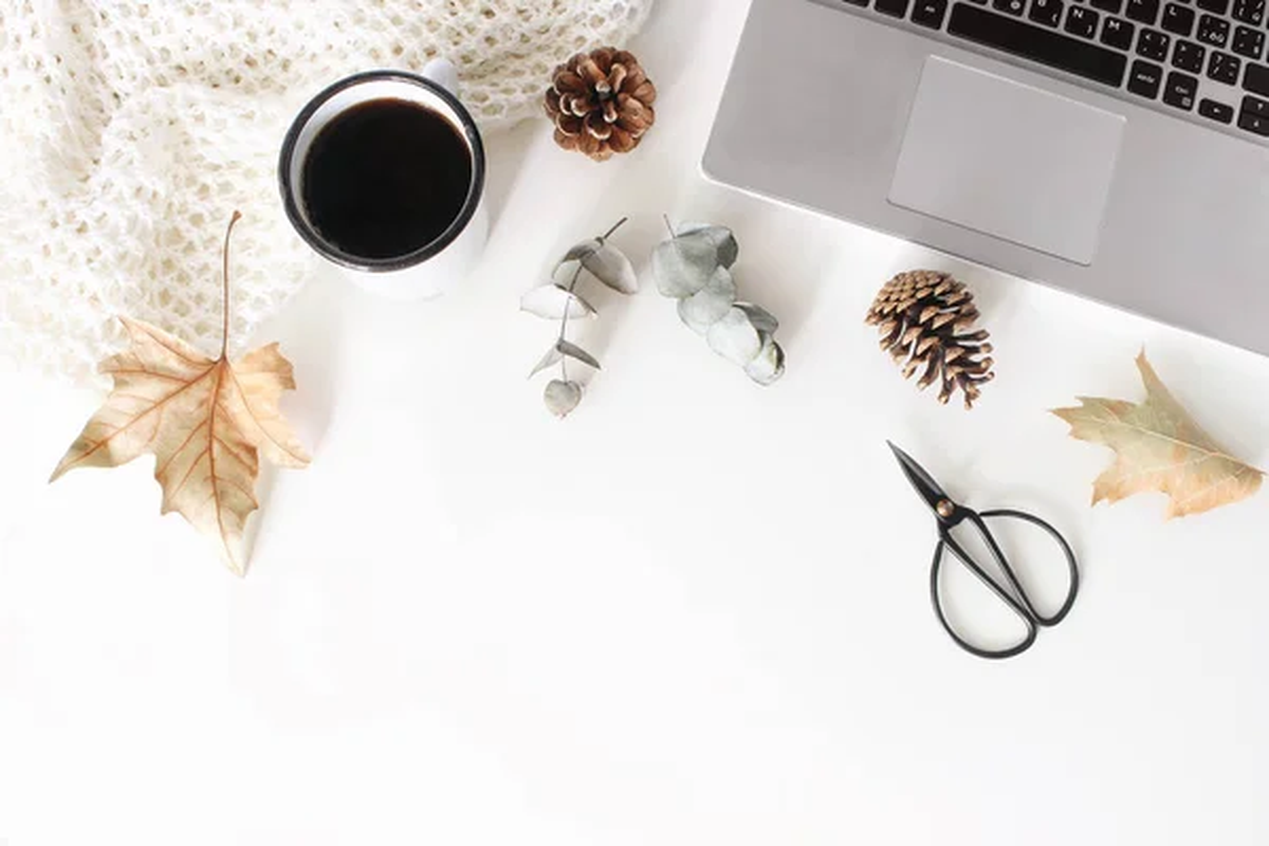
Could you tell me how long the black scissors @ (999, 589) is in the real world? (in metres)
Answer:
Roughly 0.117m.
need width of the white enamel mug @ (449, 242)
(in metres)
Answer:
Roughly 0.092m.
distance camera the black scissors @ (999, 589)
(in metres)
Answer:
Roughly 0.675m.
